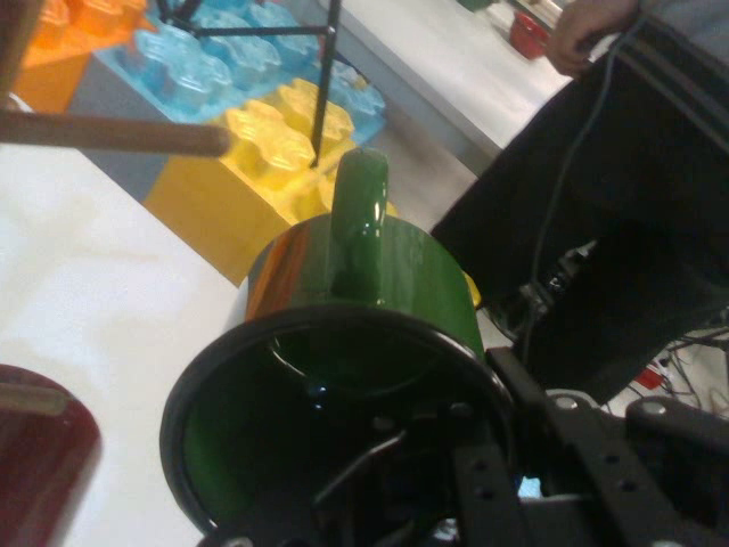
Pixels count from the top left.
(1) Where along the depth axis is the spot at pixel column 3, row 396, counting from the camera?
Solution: 23.1 centimeters
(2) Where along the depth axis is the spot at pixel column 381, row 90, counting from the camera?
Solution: 124.8 centimeters
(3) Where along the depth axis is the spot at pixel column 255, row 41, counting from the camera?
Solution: 101.7 centimeters
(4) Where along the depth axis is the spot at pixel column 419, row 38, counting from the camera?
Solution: 136.2 centimeters
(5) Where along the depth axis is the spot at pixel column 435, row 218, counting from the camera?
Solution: 211.6 centimeters
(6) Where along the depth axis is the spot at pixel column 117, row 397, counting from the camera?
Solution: 44.8 centimeters
